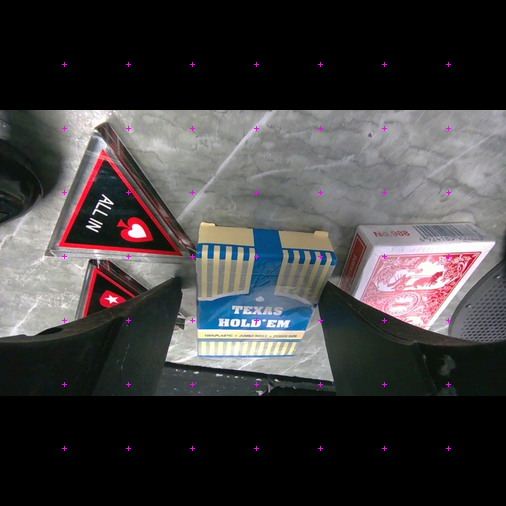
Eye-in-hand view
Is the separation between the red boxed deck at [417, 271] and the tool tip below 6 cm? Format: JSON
{"answer": false}
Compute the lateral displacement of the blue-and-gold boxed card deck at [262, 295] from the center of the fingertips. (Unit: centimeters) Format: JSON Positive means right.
{"right_cm": 0.8}
